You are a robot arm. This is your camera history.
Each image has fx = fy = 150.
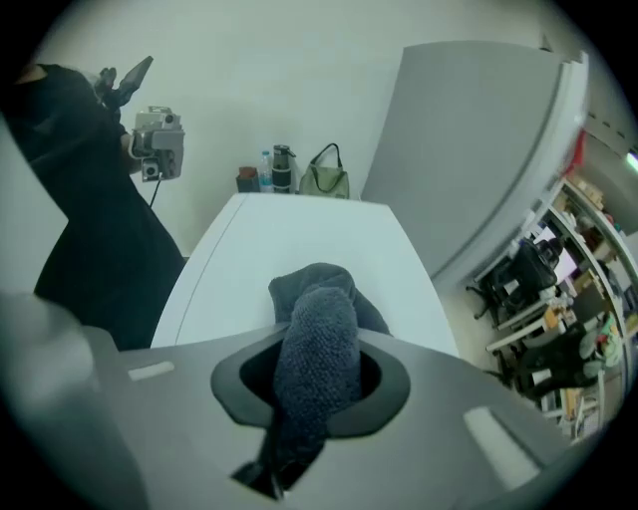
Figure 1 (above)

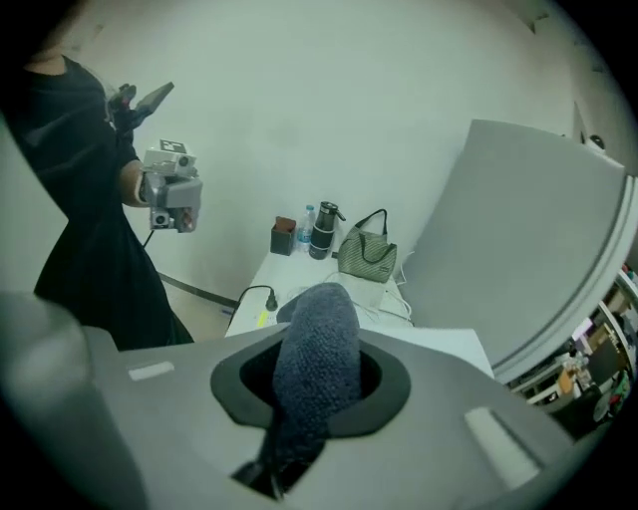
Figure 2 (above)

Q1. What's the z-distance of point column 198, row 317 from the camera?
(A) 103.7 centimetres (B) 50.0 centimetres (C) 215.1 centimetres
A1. (A)

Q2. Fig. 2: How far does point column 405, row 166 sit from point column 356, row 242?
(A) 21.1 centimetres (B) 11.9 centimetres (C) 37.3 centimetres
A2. (C)

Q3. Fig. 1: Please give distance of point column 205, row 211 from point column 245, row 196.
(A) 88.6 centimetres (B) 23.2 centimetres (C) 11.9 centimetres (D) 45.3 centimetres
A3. (A)

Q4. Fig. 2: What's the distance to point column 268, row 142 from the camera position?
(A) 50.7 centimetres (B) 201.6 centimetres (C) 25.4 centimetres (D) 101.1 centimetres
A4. (A)

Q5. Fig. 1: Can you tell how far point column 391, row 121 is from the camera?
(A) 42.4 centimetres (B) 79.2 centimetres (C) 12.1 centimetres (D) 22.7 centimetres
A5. (A)

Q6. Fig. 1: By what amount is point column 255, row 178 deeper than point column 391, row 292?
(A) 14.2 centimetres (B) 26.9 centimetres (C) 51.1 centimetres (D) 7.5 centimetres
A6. (C)

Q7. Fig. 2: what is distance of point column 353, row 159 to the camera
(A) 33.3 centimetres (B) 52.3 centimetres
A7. (B)

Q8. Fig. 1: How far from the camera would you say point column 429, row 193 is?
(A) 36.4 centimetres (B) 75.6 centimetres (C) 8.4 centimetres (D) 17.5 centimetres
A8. (A)

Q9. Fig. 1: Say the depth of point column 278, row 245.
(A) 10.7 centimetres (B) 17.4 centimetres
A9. (B)

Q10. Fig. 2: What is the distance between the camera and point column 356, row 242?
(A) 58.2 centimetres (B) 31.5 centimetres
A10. (A)

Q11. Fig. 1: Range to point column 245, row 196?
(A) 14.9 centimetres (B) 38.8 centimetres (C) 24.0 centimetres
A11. (C)

